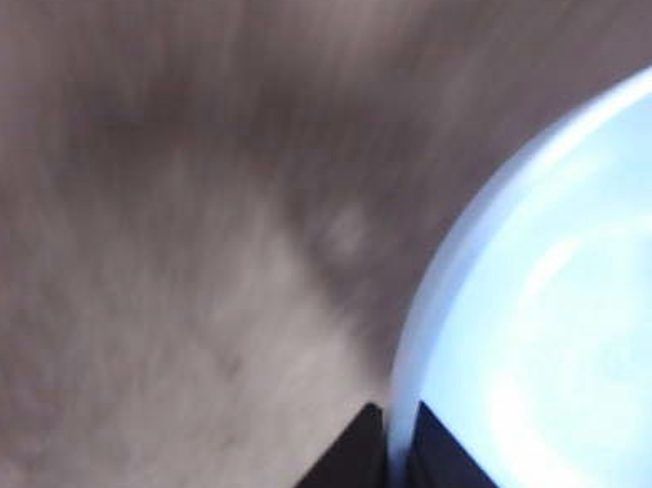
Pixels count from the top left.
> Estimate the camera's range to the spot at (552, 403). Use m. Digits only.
0.160
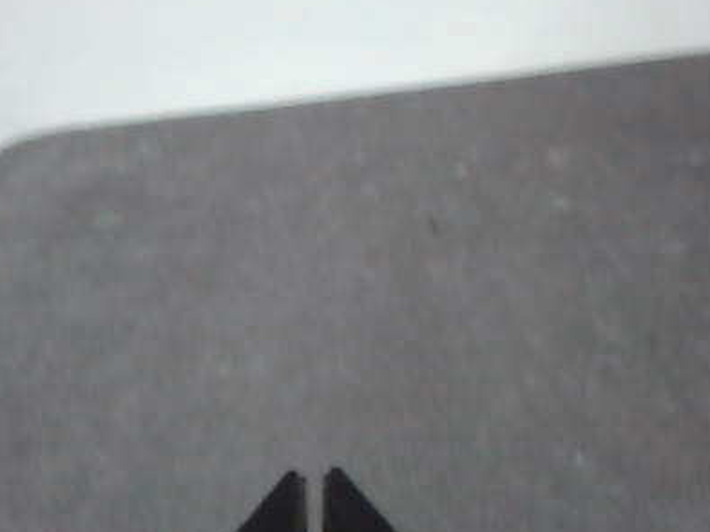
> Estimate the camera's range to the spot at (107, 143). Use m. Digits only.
0.690
